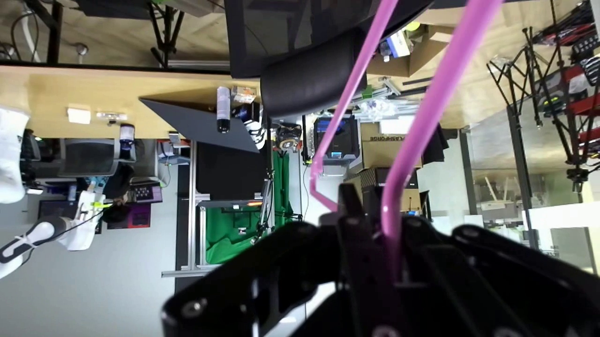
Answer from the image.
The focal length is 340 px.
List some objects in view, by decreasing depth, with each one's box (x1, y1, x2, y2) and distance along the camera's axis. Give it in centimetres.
- cardboard box: [360, 123, 422, 169]; 379.8 cm
- green cloth: [206, 152, 293, 264]; 355.6 cm
- cardboard box: [367, 25, 453, 78]; 185.2 cm
- white small box: [67, 108, 91, 125]; 159.0 cm
- black cylindrical bottle: [217, 87, 231, 133]; 136.5 cm
- black monitor: [225, 0, 433, 78]; 85.5 cm

